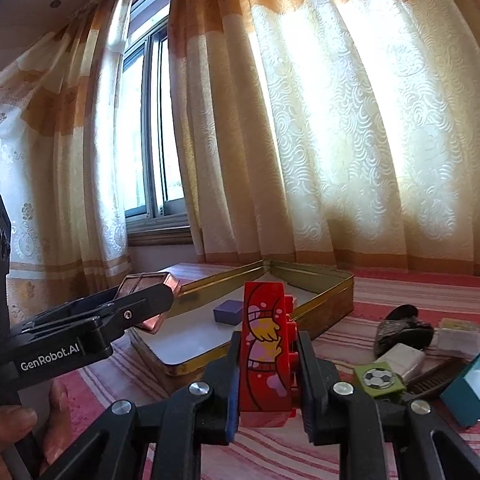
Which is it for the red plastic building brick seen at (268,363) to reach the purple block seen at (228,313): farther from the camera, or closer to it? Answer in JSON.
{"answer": "farther"}
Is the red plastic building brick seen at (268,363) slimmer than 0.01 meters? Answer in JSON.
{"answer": false}
